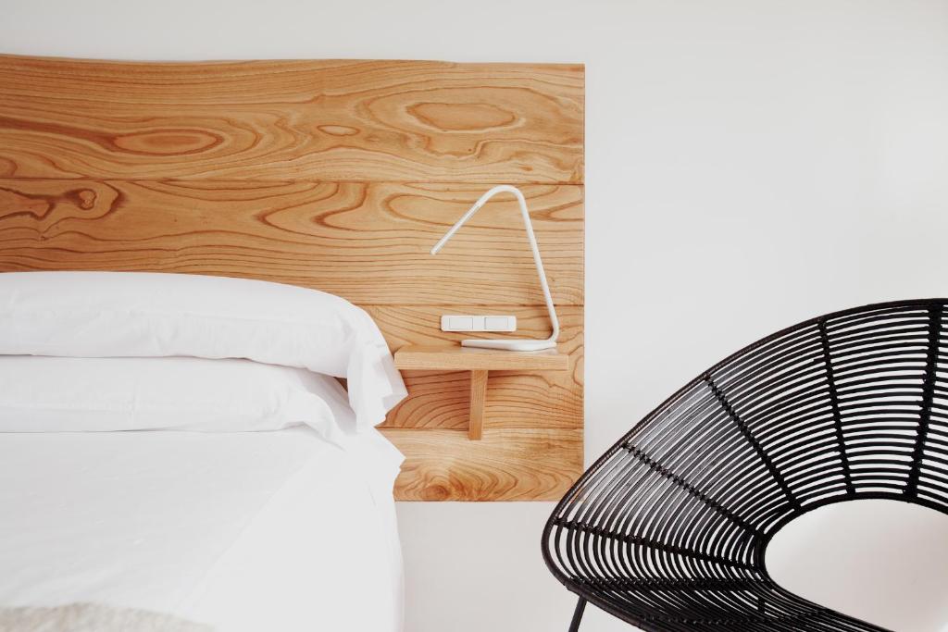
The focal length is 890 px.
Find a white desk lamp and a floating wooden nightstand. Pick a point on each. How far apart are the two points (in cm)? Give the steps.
White desk lamp: pixel (540, 272), depth ≈ 215.3 cm
Floating wooden nightstand: pixel (477, 369), depth ≈ 201.7 cm
Gap across the image ≈ 27.4 cm
Depth gap = 215.3 - 201.7 = 13.6 cm
Straight-line distance = √(gap across the image² + depth gap²) = √(27.4² + 13.6²) = 30.6 cm
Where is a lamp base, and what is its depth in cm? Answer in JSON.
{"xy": [511, 344], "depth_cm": 204.7}
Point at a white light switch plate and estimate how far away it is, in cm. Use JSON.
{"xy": [478, 323], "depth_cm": 220.8}
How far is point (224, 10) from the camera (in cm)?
229.6
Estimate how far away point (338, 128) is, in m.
2.243
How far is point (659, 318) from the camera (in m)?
2.272
